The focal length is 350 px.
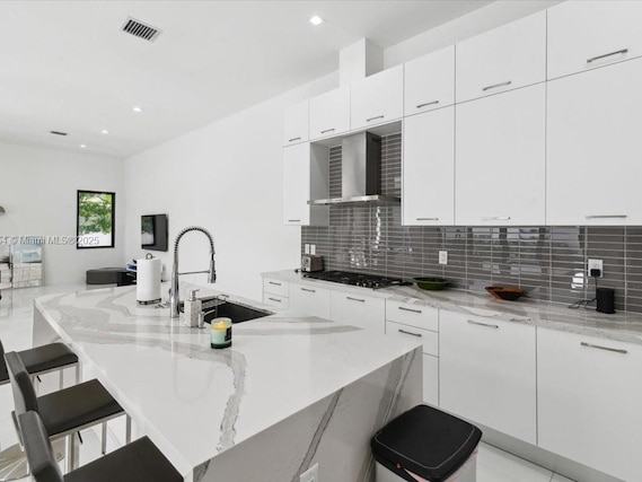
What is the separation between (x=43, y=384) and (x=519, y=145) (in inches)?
150

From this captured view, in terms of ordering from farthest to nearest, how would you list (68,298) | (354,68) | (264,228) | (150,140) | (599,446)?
(150,140), (264,228), (354,68), (68,298), (599,446)

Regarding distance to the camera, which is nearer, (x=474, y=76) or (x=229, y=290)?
(x=474, y=76)

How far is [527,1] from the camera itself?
261 centimetres

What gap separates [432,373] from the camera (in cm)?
252

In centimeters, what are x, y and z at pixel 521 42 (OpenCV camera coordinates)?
(128, -127, 228)

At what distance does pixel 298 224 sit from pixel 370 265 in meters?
0.89

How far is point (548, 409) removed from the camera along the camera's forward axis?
2.03 m

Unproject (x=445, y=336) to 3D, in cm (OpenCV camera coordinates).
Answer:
(85, 65, 243)

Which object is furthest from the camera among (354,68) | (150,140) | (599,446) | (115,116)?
(150,140)

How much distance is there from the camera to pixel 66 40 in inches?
130

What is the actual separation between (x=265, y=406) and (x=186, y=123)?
19.2 feet

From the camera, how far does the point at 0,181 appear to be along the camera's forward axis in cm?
736

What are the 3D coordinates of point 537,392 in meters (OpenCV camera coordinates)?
(1.25, 0.87, 2.06)

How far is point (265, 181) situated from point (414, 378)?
3.66 m

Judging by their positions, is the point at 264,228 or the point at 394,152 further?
the point at 264,228

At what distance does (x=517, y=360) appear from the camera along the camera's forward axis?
213 cm

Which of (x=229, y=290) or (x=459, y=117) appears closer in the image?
(x=459, y=117)

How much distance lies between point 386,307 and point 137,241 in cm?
753

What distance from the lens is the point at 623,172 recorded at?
76.9 inches

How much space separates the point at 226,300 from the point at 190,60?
274cm

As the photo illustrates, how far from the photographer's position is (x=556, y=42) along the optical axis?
7.07 ft

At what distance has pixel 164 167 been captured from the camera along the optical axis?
725 cm
